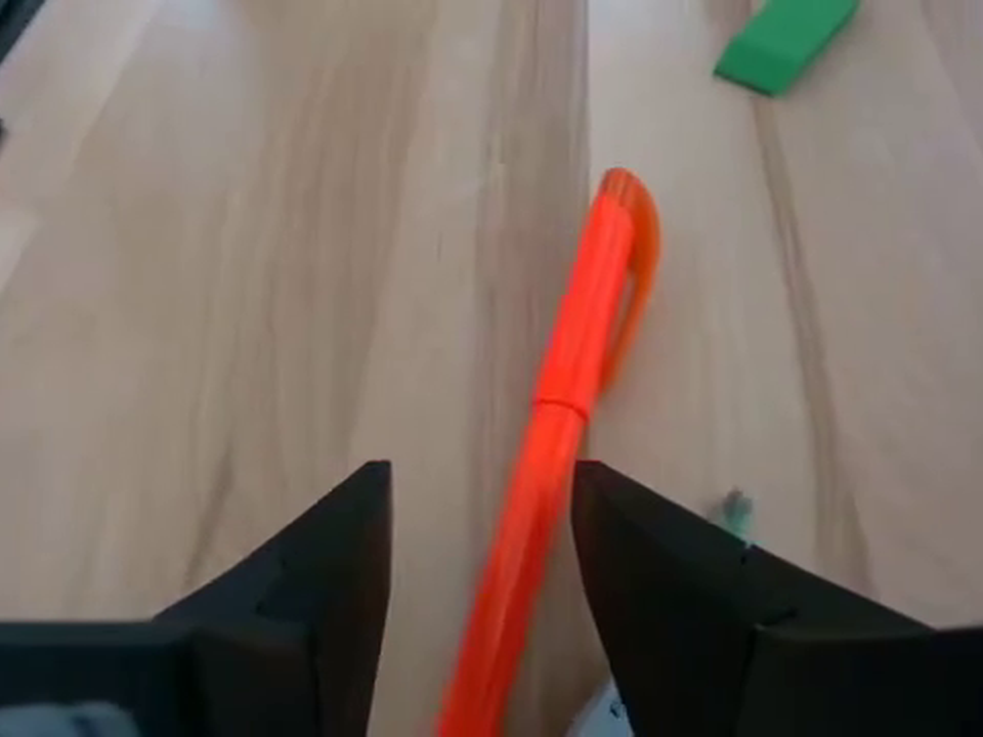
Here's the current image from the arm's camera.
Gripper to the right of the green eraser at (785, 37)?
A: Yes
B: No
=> B
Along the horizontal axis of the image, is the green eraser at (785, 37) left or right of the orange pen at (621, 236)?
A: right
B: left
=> A
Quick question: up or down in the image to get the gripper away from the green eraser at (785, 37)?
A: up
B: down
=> B
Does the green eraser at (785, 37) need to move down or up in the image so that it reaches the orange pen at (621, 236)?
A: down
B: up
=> A
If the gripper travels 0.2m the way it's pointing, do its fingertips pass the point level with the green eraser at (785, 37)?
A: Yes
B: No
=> A
